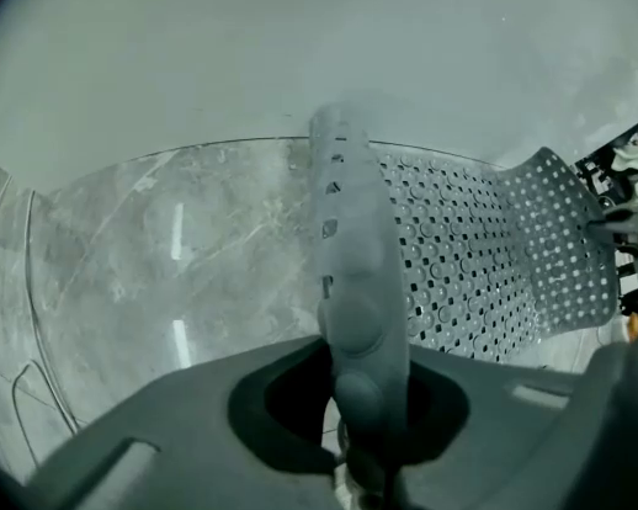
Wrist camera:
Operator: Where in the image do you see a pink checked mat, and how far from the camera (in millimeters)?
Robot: I don't see a pink checked mat.
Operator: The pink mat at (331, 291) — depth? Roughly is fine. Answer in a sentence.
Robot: I can't find the pink mat in this picture.
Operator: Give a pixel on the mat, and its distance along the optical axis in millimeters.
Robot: (478, 256), 191 mm
